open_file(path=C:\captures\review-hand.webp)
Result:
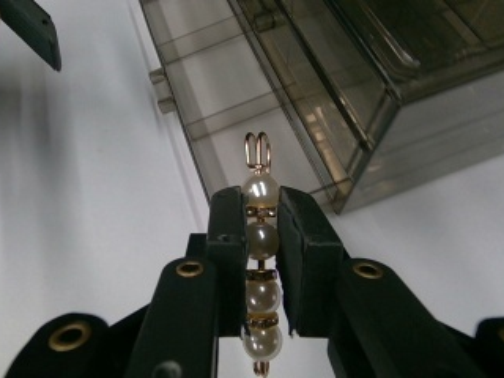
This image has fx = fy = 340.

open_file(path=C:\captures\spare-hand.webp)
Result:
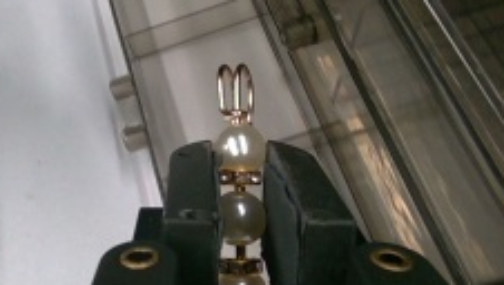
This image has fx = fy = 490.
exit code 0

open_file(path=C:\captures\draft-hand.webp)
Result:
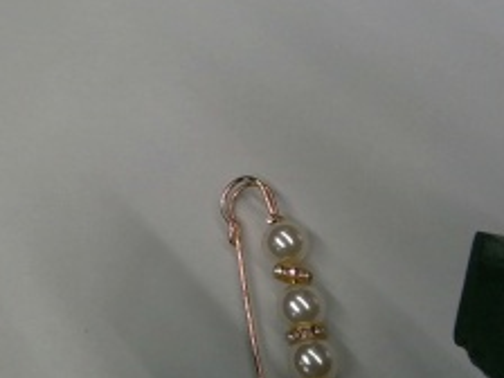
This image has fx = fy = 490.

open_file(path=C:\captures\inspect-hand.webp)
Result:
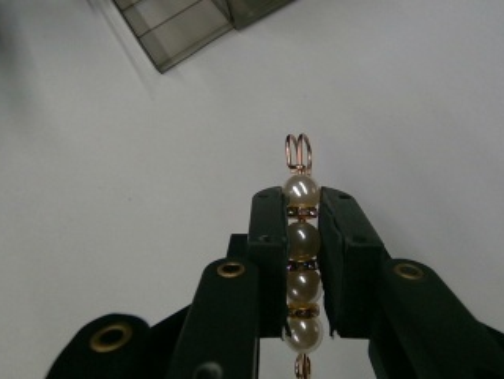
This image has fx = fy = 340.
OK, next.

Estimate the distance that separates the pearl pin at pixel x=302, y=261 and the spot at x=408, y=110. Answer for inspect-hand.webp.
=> 15.3 centimeters.
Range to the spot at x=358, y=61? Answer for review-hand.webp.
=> 12.5 centimeters.
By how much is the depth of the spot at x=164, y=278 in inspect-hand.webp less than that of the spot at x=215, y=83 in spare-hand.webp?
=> 4.2 centimeters.
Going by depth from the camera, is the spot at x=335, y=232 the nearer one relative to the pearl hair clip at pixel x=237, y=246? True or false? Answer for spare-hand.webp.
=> True.
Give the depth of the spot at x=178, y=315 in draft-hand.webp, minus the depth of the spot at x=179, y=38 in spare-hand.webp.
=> -11.2 centimeters.
